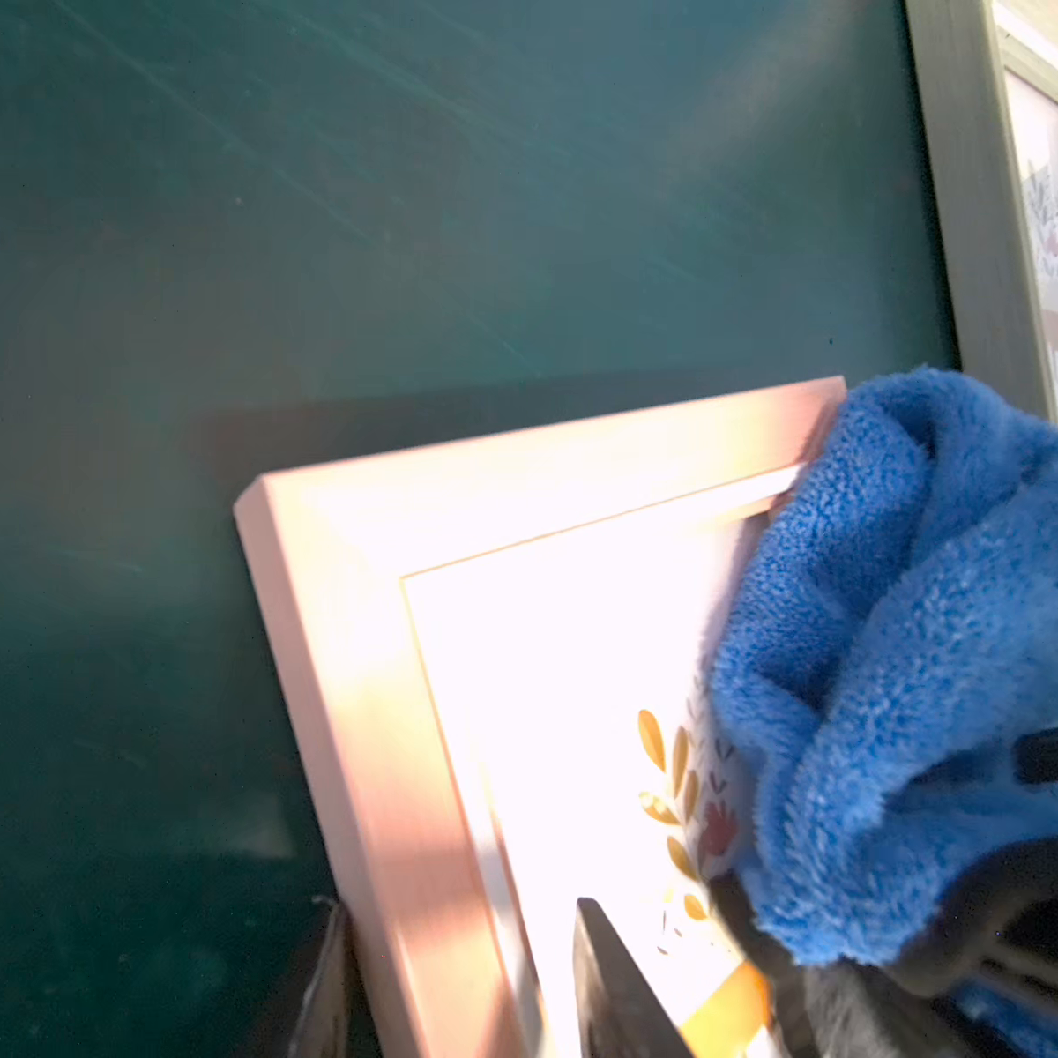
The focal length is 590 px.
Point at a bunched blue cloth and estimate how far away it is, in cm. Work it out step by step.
Pixel: (905, 641)
Edge pixels: (850, 392), (961, 876)
Size in the image = sqrt((961 - 850)^2 + (876 - 392)^2) = 497 px
Real size: about 9.0 cm
Distance from the camera = focal length * real size / size in the image = 590 * 9.0 / 497 = 10.7 cm
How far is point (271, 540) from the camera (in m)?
0.08
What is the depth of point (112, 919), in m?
0.08
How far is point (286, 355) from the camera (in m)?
0.10
